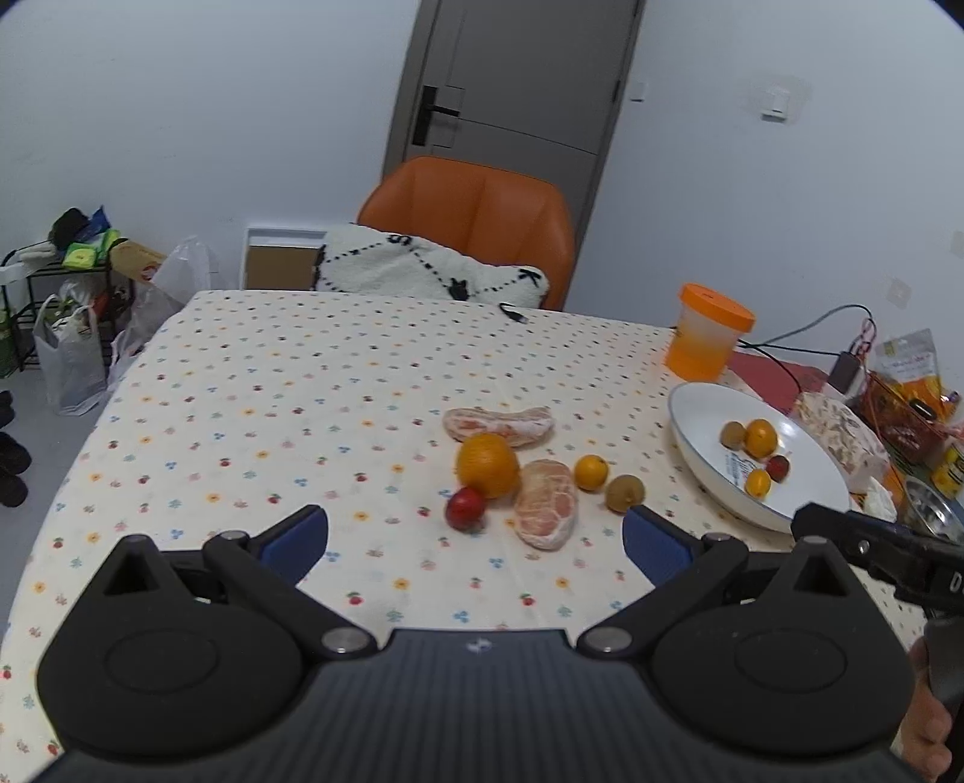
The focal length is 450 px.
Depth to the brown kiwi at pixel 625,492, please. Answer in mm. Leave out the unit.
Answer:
280
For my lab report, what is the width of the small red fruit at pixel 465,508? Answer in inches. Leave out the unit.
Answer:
0.8
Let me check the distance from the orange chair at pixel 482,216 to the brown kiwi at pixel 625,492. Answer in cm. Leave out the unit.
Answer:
82.3
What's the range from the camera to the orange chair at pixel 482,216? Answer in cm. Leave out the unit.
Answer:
94.6
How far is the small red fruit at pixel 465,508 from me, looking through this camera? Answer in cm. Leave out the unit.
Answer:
24.3
